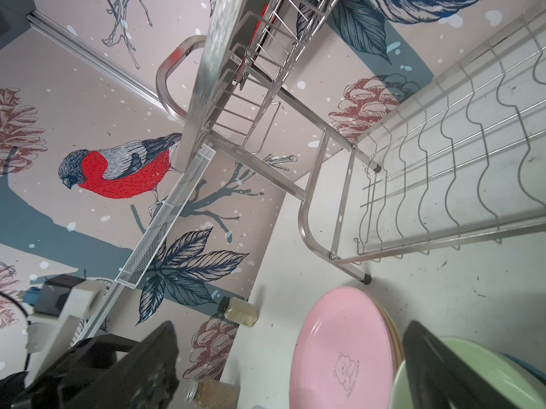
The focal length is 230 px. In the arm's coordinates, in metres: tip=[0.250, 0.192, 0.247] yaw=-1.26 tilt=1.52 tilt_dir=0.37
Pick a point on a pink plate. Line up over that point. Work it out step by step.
Pink plate: at (343, 360)
Where the gripper would land: below the image
Error right in the image ≈ -0.152 m
Error up in the image ≈ 0.113 m
Image right, in the arm's axes = (cos(yaw), sin(yaw)) = (cos(-1.26), sin(-1.26)) = (0.306, -0.952)
Image up, in the arm's axes = (-sin(yaw), cos(yaw)) = (0.952, 0.306)
Move = error right * image right + error up * image up = -0.152 * (0.306, -0.952) + 0.113 * (0.952, 0.306) = (0.061, 0.179) m
New position = tip + move = (0.250, 0.192) + (0.061, 0.179) = (0.311, 0.371) m
Length of the move = sqrt(0.061^2 + 0.179^2) = 0.189 m
Lined up before moving (within 0.02 m)? 0.189 >= 0.02, so no
